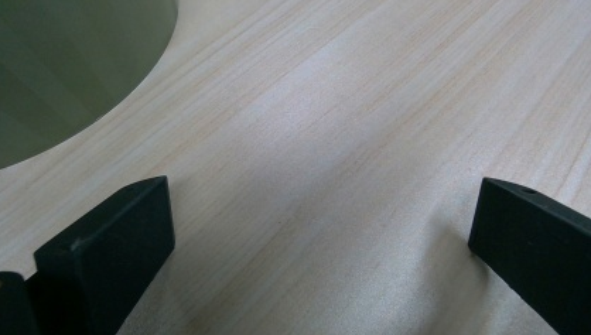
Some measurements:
Question: What's the z-distance of point (188, 281) from the camera?
(A) 0.14 m
(B) 0.09 m
Answer: B

Question: Say the depth of the bucket at (64, 67).
(A) 0.19 m
(B) 0.10 m
(C) 0.05 m
Answer: B

Question: What is the depth separation between point (383, 175) and point (269, 14), the farther of the two?
(A) 0.10 m
(B) 0.06 m
(C) 0.04 m
Answer: C

Question: i need the depth for point (385, 134)
(A) 0.08 m
(B) 0.12 m
Answer: B

Question: please estimate depth for point (122, 43)
(A) 0.11 m
(B) 0.17 m
(C) 0.26 m
Answer: A

Question: is point (215, 207) further away than 0.042 m from cam
(A) Yes
(B) No
Answer: A

Question: Estimate how far from the lens point (348, 245) is.
(A) 0.02 m
(B) 0.05 m
(C) 0.01 m
(D) 0.10 m
Answer: D

